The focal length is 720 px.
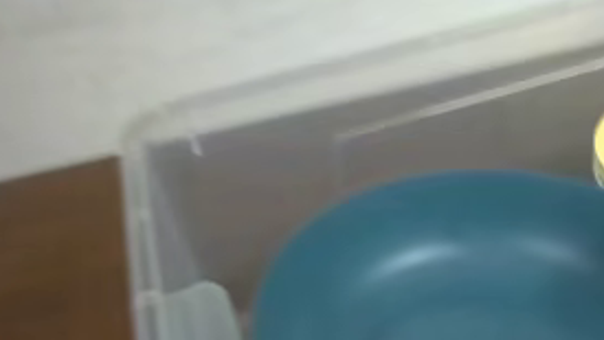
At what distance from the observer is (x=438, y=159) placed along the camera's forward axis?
0.391 meters

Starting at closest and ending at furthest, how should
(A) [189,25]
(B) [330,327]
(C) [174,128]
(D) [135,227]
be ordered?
1. (D) [135,227]
2. (B) [330,327]
3. (C) [174,128]
4. (A) [189,25]

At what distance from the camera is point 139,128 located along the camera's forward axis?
335 mm

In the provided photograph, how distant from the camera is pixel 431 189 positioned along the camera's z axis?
1.174 ft

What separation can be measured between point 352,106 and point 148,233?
140 millimetres

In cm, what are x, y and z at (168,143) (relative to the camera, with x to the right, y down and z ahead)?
(-6.2, -1.2, 34.2)

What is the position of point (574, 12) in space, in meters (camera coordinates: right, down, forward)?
(0.144, -0.084, 0.368)

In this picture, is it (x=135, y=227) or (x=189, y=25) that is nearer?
(x=135, y=227)

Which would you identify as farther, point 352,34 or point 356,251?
point 352,34

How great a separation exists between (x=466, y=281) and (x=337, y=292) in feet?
0.227

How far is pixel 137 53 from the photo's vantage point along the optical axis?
56.8 cm

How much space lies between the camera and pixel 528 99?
38.5cm

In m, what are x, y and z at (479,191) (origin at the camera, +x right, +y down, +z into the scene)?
(0.091, 0.011, 0.359)

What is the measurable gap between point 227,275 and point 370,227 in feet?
0.313

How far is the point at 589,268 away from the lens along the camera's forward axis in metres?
0.336

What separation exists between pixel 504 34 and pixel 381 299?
15.1 centimetres

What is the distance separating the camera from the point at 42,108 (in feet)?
1.906

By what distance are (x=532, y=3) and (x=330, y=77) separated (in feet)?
1.031

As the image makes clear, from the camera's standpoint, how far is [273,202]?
1.250 feet

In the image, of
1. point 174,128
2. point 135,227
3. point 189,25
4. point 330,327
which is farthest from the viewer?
point 189,25

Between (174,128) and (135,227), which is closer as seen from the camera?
(135,227)

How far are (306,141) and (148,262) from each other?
5.44 inches

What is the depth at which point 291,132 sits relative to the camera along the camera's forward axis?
14.28 inches
